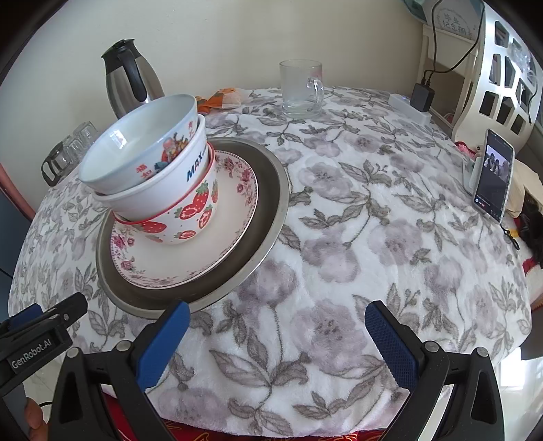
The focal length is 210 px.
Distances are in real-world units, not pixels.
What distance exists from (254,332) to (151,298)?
9.9cm

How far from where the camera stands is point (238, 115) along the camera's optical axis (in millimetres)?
398

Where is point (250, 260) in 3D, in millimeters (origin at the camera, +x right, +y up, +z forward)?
(-16, -30, 154)

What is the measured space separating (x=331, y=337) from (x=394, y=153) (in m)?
0.307

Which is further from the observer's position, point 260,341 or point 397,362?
point 260,341

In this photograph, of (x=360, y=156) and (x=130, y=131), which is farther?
(x=360, y=156)

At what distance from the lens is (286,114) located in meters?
0.396

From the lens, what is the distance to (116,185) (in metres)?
0.113

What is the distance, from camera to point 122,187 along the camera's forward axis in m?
0.117

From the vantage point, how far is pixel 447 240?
20.6 centimetres

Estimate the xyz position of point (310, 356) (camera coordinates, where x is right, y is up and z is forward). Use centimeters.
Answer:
(3.5, -12.2, 15.9)

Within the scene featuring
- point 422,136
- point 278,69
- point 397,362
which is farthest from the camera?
point 278,69

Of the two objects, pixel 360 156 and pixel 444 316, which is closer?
pixel 444 316

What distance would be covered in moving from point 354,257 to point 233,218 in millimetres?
134

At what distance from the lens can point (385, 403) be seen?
4.65 inches

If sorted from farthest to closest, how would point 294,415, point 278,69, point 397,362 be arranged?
1. point 278,69
2. point 294,415
3. point 397,362

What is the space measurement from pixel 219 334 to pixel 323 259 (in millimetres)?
131

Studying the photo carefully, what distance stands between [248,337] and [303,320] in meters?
0.055

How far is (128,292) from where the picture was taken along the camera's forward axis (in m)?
0.153

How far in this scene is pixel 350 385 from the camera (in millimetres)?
137

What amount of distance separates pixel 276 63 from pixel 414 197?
52.2cm

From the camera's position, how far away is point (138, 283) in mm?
157

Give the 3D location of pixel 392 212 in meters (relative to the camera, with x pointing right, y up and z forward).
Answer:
(0.154, 0.013, 0.239)
